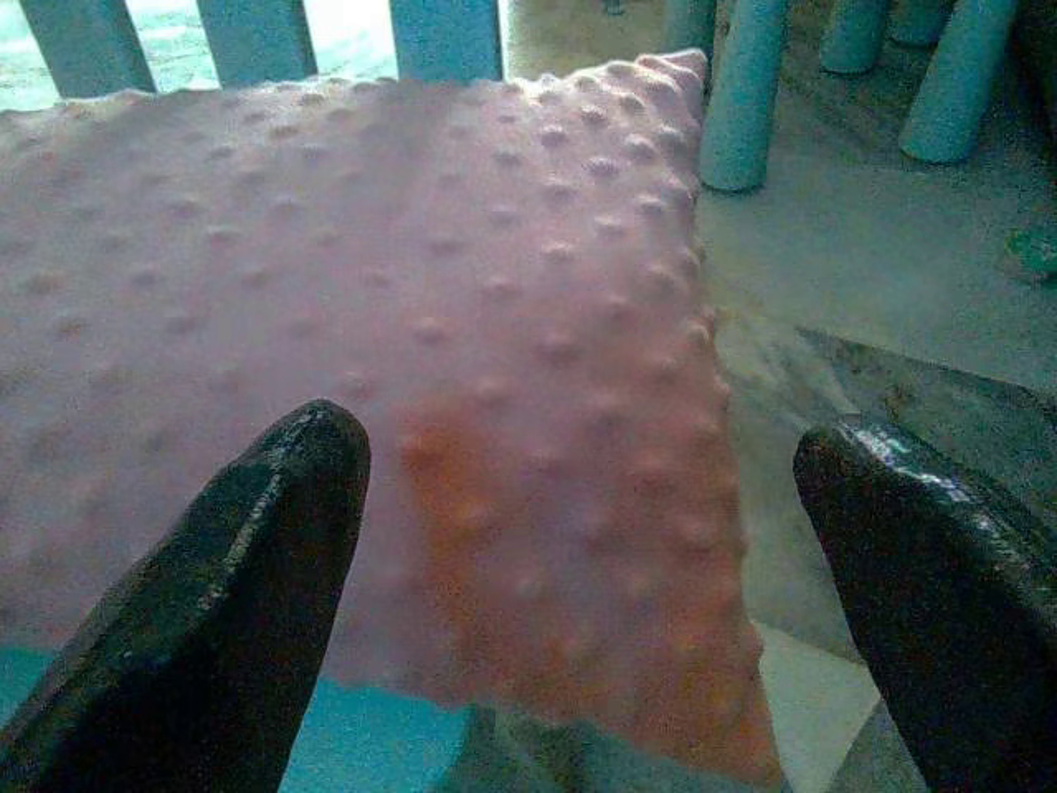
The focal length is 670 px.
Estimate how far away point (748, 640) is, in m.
0.149
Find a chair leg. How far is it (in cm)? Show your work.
Location: (952, 99)
Edges: (930, 66), (990, 88)
Apparent size = sqrt((990 - 930)^2 + (88 - 66)^2) = 64 px
Real size: about 7.3 cm
Distance from the camera = focal length * real size / apparent size = 670 * 7.3 / 64 = 76.4 cm
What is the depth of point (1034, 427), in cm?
61.8
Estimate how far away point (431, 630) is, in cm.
13.6
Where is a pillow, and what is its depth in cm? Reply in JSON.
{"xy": [459, 263], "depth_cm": 15.4}
